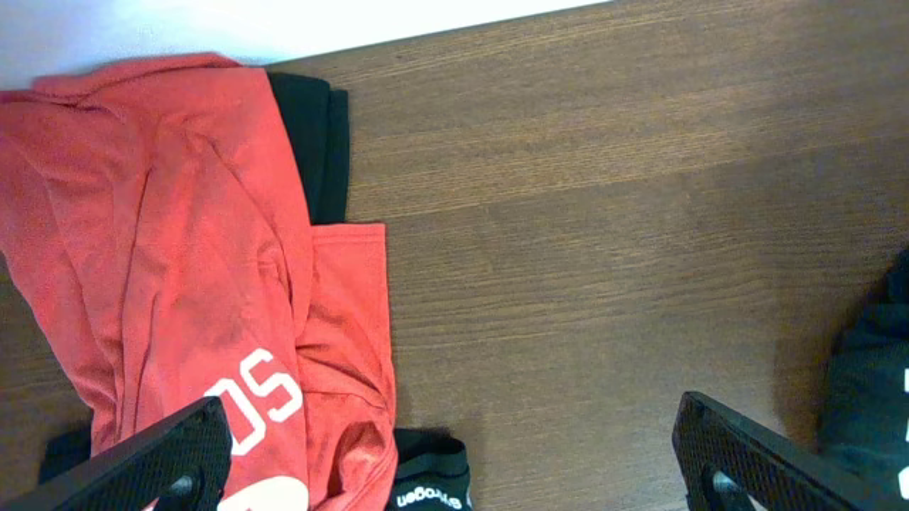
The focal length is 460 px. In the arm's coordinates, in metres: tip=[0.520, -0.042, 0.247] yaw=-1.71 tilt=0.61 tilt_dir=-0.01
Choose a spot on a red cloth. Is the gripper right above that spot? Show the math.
Red cloth: pixel (200, 297)
Going straight down, the gripper lands at: (484, 351)
Error right in the image ≈ -0.205 m
Error up in the image ≈ 0.037 m
Image right, in the arm's axes = (cos(yaw), sin(yaw)) = (cos(-1.71), sin(-1.71)) = (-0.139, -0.990)
Image up, in the arm's axes = (-sin(yaw), cos(yaw)) = (0.990, -0.139)
Move = error right · image right + error up · image up = -0.205 · (-0.139, -0.990) + 0.037 · (0.990, -0.139) = (0.065, 0.198) m
Target = tip + move = (0.520, -0.042) + (0.065, 0.198) = (0.585, 0.156) m
Length of the move = √(0.065² + 0.198²) = 0.208 m
Lined up (within 0.02 m)? 0.208 ≥ 0.02, so no
